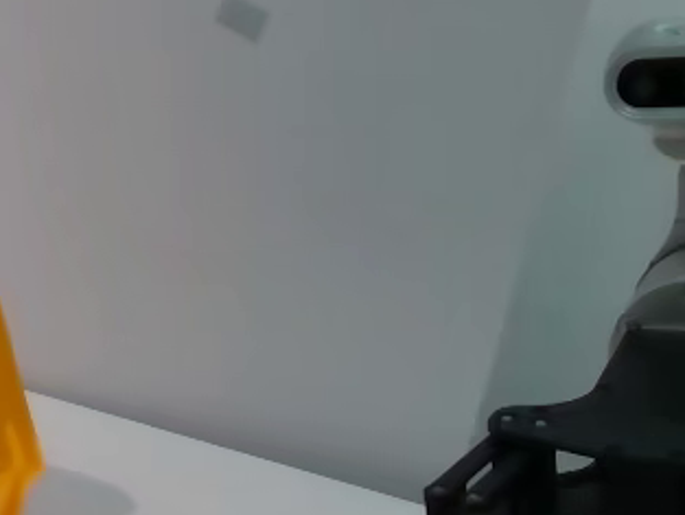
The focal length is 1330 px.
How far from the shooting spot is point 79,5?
828 mm

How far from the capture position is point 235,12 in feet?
2.697

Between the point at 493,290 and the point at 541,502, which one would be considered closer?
the point at 541,502

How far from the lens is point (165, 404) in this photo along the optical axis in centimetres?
84.0

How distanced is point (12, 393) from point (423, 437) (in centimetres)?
39.3

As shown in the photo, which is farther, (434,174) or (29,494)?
(434,174)

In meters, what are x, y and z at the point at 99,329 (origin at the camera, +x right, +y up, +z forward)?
(-0.154, -0.046, 0.839)

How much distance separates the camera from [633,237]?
8.918ft

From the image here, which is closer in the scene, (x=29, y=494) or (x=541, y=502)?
(x=541, y=502)

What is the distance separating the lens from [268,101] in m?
0.826

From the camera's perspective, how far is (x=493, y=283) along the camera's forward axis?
2.737 ft

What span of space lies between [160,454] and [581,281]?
205.1 centimetres

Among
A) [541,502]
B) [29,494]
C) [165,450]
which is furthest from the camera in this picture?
[165,450]

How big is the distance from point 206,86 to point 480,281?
0.208 m

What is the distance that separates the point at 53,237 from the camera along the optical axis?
83.7cm

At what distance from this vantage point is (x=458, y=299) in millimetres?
834

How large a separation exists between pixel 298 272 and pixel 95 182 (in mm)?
140

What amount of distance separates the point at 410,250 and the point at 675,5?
1.982m

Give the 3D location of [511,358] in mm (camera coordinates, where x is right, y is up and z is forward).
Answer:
(346, -208, 2758)

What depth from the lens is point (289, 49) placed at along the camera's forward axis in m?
0.823

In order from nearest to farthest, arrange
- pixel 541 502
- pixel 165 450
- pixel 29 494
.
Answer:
pixel 541 502 → pixel 29 494 → pixel 165 450

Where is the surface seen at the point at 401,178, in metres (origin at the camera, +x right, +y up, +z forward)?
(0.036, 0.049, 0.828)

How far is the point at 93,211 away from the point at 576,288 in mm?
2004
